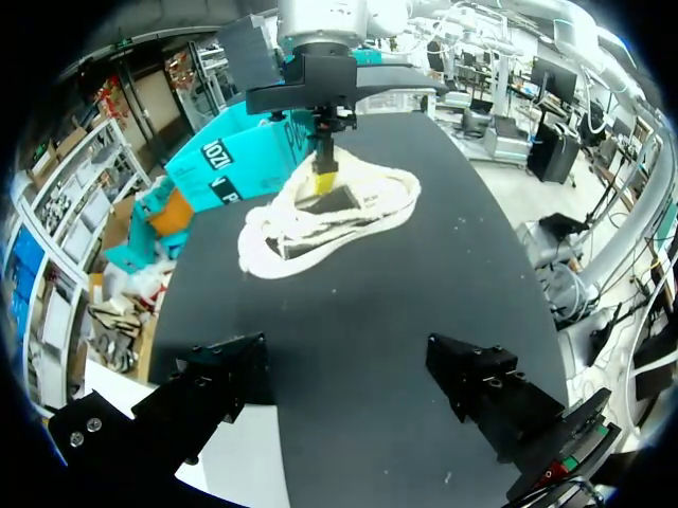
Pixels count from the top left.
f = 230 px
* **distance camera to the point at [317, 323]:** 28 centimeters
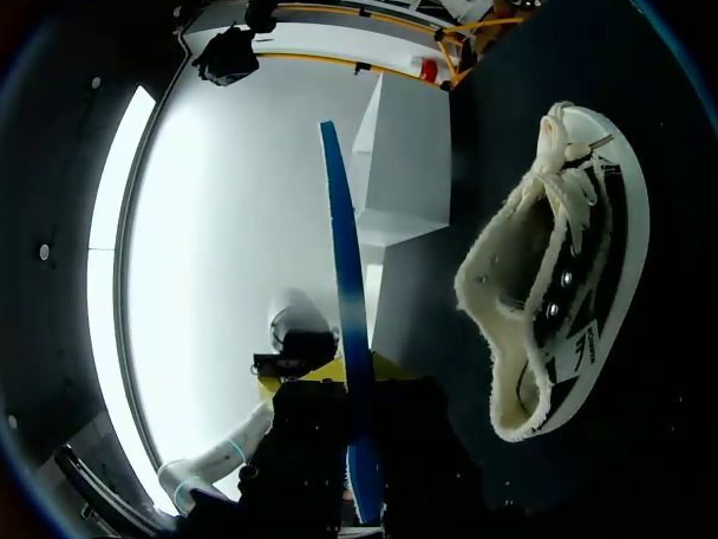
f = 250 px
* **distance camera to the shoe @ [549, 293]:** 9 centimeters
